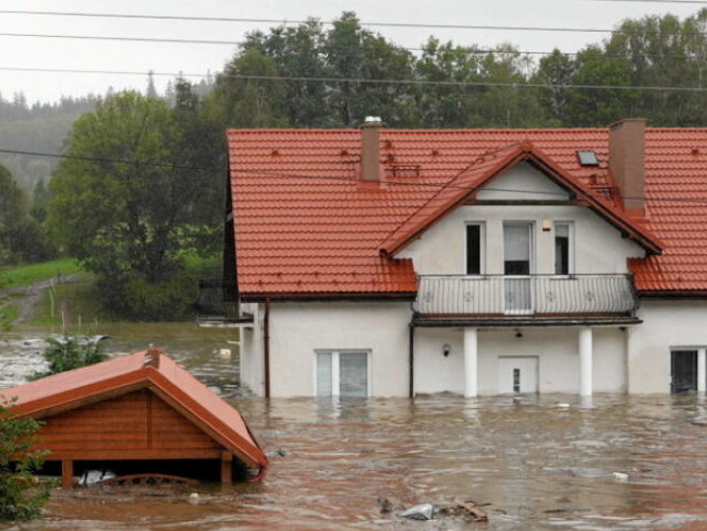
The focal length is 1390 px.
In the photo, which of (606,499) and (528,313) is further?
(528,313)

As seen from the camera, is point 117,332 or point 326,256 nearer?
point 326,256

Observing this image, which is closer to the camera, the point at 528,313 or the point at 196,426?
the point at 196,426

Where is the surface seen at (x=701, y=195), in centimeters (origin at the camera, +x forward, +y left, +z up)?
(3779, -928, 186)

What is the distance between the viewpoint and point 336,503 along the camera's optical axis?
19.1m

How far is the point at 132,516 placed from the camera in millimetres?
17700

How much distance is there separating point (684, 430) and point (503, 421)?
12.1 ft

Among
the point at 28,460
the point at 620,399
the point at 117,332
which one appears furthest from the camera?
the point at 117,332

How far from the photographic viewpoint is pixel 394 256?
34312 mm

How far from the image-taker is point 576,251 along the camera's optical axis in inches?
1379

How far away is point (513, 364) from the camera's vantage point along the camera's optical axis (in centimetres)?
3488

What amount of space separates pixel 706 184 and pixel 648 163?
5.41 ft

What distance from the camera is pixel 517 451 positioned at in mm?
24650

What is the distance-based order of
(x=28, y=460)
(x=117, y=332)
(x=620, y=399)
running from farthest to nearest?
(x=117, y=332) → (x=620, y=399) → (x=28, y=460)

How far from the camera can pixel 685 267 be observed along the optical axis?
35.3 metres

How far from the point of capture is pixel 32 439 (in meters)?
18.3

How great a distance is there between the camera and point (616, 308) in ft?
114

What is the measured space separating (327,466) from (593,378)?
45.0 ft

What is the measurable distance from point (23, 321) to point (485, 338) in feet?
163

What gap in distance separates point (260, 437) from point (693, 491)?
29.0 feet

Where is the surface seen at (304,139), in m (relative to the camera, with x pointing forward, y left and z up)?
(38.39, 1.36, 3.49)

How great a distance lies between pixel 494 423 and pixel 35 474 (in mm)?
11699

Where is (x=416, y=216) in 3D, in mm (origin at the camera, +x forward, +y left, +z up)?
(35325, -1595, 1241)
